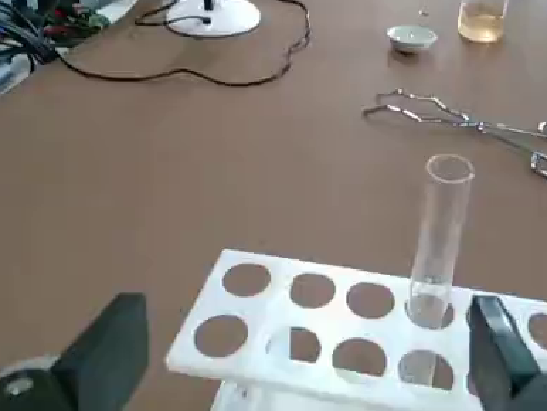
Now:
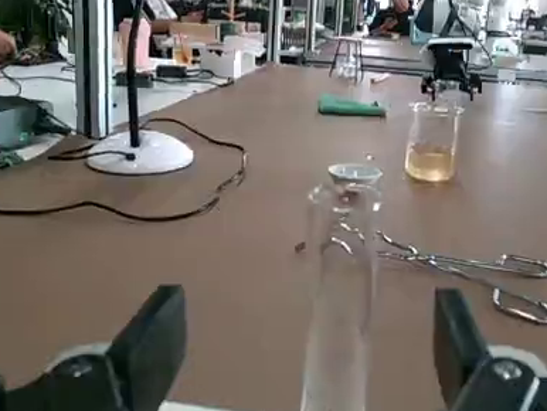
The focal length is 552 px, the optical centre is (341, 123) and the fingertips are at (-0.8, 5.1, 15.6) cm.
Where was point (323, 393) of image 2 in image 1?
[430, 263]
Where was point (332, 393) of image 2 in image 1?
[436, 263]
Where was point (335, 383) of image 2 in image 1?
[438, 258]
